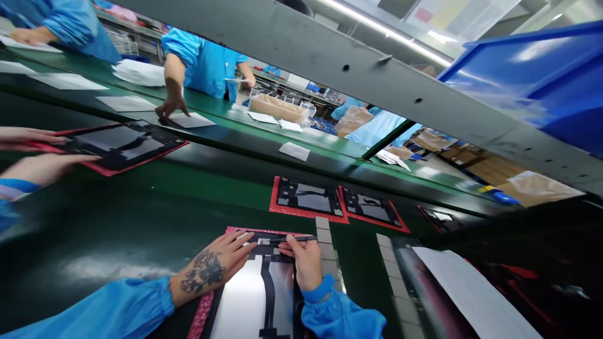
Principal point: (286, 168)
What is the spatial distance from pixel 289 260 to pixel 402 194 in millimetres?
928

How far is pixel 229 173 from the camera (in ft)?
1.671

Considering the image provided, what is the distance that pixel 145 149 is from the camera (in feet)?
1.553

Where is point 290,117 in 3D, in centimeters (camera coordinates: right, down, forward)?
(3.2, -57.4, 124.8)

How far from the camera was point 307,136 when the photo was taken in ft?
3.641

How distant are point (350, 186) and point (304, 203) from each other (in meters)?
0.344

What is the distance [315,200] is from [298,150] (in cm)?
40.6

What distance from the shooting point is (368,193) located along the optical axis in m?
0.735

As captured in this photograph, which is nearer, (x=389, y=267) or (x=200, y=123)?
(x=389, y=267)

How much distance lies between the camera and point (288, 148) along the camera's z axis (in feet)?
2.622

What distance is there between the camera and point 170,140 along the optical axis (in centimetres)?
55.5

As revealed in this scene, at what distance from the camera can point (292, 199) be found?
1.679ft

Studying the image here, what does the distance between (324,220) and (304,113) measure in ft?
4.115

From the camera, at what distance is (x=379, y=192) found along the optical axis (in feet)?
2.640

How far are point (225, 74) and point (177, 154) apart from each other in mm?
970

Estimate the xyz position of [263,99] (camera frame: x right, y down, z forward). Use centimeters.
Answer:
(-23.7, -91.1, 146.0)

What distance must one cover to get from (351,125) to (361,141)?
2.262m

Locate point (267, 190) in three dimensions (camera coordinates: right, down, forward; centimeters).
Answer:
(-6.8, 10.3, 50.7)

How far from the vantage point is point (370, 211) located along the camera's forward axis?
2.031 ft
